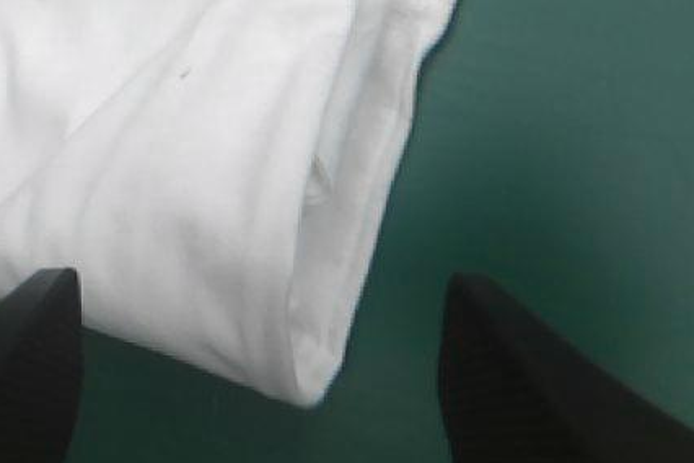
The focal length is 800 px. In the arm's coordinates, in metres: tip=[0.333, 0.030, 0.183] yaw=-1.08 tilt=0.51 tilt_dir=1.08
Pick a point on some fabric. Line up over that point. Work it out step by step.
Fabric: pixel (118, 52)
Spot straight below the gripper: (368, 256)
Offset right in the picture ≈ -0.079 m
Offset up in the picture ≈ 0.058 m
Picture right, in the arm's axes = (cos(yaw), sin(yaw)) = (cos(-1.08), sin(-1.08)) = (0.471, -0.882)
Picture up, in the arm's axes = (-sin(yaw), cos(yaw)) = (0.882, 0.471)
Move = offset right × picture right + offset up × picture up = -0.079 × (0.471, -0.882) + 0.058 × (0.882, 0.471) = (0.014, 0.097) m
Target = tip + move = (0.333, 0.030) + (0.014, 0.097) = (0.347, 0.127) m
Length of the move = √(0.014² + 0.097²) = 0.098 m
Lined up before moving (within 0.02 m)? 0.098 ≥ 0.02, so no
